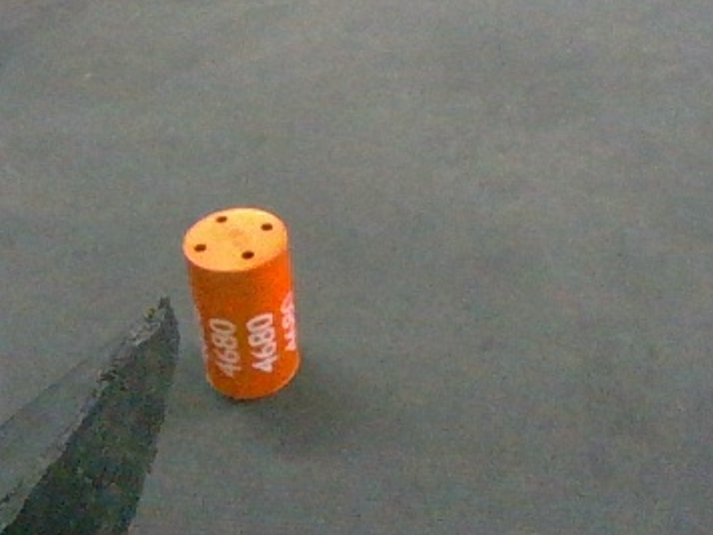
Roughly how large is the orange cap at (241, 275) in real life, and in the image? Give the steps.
Physical size ≈ 9.0 cm
Edges: (228, 210), (266, 397)
Apparent size = √((266 − 228)² + (397 − 210)²) = 191 px
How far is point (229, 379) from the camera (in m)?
0.369
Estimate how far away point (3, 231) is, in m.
0.490
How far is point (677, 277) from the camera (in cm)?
46.5
